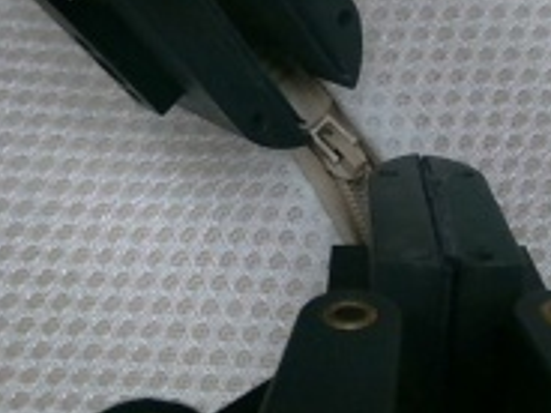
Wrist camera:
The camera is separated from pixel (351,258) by 80 mm.
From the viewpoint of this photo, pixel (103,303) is 116 mm away.
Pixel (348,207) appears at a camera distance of 107 mm.
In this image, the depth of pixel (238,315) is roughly 114 mm.
